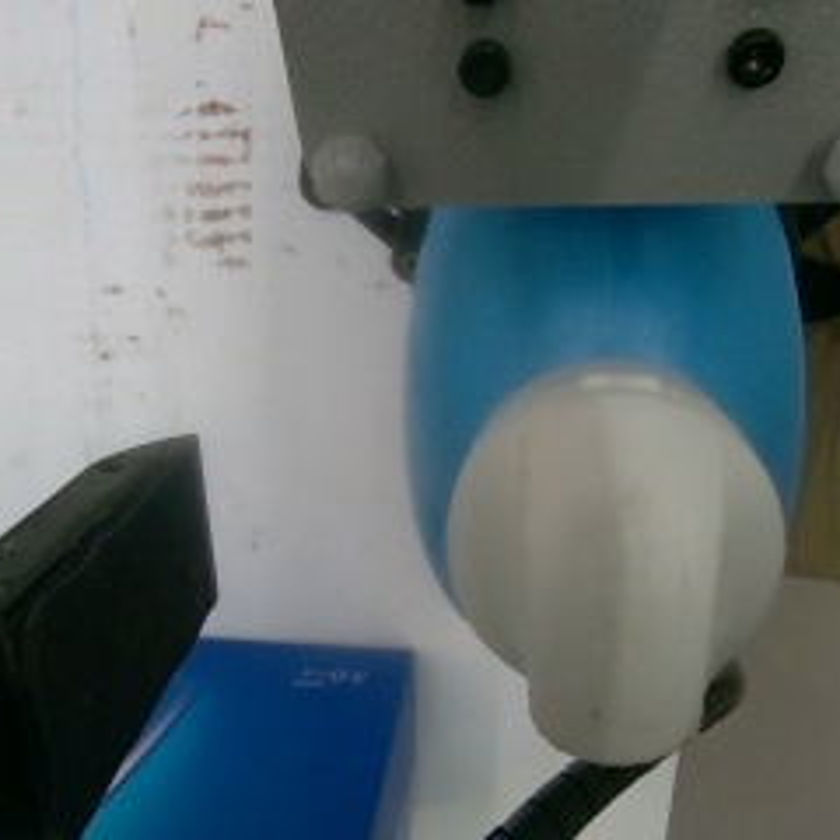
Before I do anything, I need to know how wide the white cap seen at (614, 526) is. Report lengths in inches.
1.3 in.
